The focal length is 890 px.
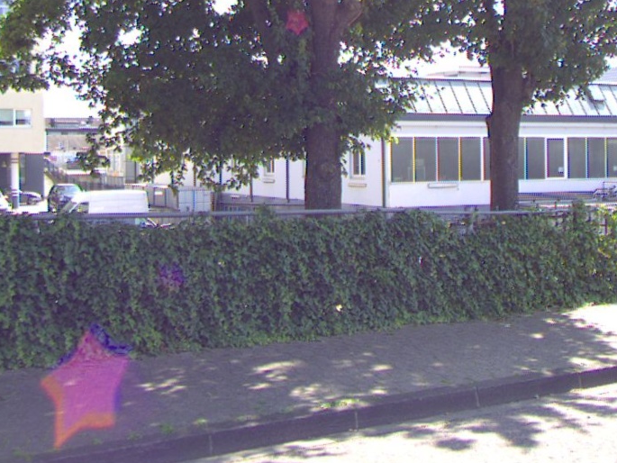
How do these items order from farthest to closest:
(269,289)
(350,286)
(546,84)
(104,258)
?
(546,84) → (350,286) → (269,289) → (104,258)

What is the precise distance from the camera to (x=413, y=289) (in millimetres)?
8496

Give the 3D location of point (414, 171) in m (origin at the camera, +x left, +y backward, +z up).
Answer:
(-4.77, -40.87, 2.67)

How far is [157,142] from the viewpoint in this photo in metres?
11.0

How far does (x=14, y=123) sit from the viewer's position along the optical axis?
2293 inches

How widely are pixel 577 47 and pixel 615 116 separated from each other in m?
36.9

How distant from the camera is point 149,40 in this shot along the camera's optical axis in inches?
402

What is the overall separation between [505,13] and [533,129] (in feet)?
114

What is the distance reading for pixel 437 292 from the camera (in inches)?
339

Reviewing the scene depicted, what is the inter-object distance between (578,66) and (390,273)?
3624 mm

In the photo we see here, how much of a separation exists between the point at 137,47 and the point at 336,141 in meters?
3.42

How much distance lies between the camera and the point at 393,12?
9.72m

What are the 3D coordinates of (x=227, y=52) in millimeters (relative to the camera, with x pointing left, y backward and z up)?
(774, -8282, 1632)

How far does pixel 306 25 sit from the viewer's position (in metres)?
8.27

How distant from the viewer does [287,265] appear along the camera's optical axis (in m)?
7.64

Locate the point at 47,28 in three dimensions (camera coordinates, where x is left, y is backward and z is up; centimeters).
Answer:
(332, -1086, 246)

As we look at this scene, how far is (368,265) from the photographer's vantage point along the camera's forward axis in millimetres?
8080

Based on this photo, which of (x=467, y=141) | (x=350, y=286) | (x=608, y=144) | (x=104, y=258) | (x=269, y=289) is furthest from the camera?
(x=608, y=144)

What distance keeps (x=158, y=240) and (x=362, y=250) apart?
6.76ft

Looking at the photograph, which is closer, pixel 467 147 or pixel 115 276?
pixel 115 276

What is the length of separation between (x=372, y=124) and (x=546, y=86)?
7.21ft

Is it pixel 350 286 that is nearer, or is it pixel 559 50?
pixel 350 286
